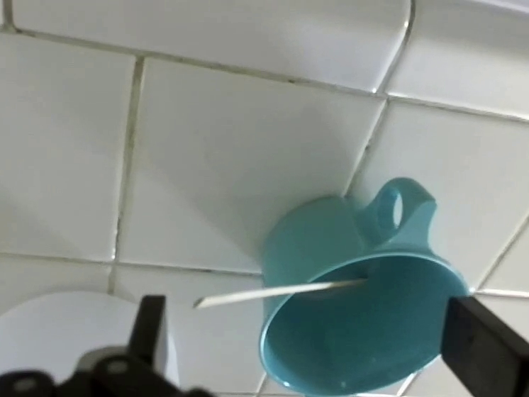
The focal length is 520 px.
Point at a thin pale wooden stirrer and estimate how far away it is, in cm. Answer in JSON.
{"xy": [281, 292], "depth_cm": 23.2}
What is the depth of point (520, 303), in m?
0.335
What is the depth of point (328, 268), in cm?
21.4
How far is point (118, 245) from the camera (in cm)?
27.3
